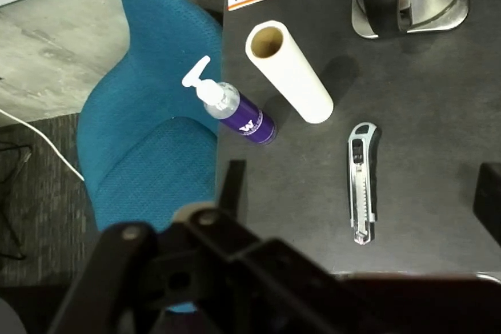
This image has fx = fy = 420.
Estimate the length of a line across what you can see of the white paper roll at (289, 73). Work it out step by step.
Physical size ≈ 5.1 cm
Edges: (273, 84), (308, 61)
Apparent size = √((308 - 273)² + (84 - 61)²) = 42 px
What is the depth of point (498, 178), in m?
0.14
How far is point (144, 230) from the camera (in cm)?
10.6
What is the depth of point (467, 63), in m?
0.58
